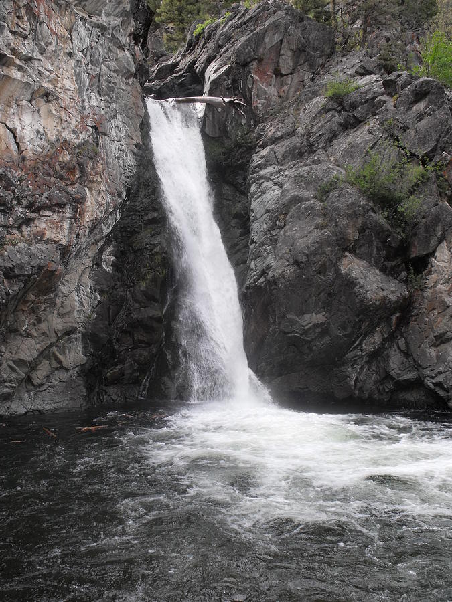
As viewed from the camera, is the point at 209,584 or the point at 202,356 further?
the point at 202,356

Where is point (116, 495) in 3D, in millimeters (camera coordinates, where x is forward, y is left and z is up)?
(7520, 1930, -3419)

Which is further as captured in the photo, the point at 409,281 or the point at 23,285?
the point at 409,281

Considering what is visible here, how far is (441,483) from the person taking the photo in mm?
7824

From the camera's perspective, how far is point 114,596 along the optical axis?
16.3ft

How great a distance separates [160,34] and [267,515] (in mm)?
41169

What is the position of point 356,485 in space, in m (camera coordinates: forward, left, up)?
(7.77, -2.37, -3.36)

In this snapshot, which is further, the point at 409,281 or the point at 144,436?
the point at 409,281

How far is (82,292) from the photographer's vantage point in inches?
581

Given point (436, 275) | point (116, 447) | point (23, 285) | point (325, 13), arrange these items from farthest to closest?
point (325, 13)
point (436, 275)
point (23, 285)
point (116, 447)

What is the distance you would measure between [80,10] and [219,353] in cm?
1331

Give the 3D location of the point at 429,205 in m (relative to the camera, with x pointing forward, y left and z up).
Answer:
(15.04, -7.16, 3.38)

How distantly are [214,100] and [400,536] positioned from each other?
1980 centimetres

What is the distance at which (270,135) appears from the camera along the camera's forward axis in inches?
768

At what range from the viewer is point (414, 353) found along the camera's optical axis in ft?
46.4

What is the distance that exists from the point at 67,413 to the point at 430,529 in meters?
11.0

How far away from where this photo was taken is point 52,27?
532 inches

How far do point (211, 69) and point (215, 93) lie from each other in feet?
7.95

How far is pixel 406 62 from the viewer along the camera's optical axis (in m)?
19.9

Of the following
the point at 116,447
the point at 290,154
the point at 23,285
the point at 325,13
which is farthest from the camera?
the point at 325,13

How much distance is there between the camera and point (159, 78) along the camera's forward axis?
2798 centimetres

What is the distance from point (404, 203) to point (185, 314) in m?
9.02

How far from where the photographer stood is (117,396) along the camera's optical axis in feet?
50.9
